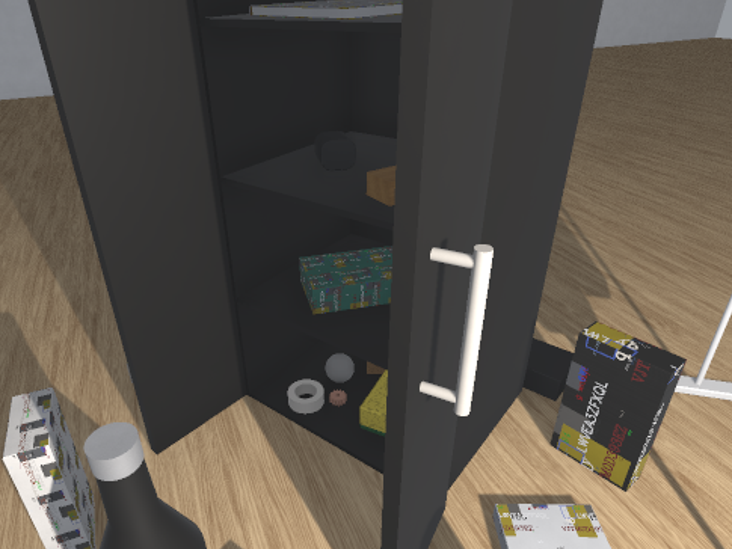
Estimate the distance between the camera and the point at (350, 382). (Unit: millimetres)

approx. 794 millimeters

Camera-to-book @ (332, 11) range? (Unit: millimetres)

approx. 468 millimeters

From this vantage point, how far off is the box @ (556, 542)? (Unit: millimetres)

approx. 555 millimeters

Depth to the point at (622, 109), please. (Unit: millimetres)

approx. 2436 millimeters

Estimate the camera's range to the point at (85, 524). (Unit: millimetres)

approx. 527 millimeters

From where this photo was taken, how far away is the point at (126, 107)? (Unit: millimetres)

approx. 503 millimeters

depth of the point at (159, 465)
(Unit: millimetres)

approx. 653 millimeters

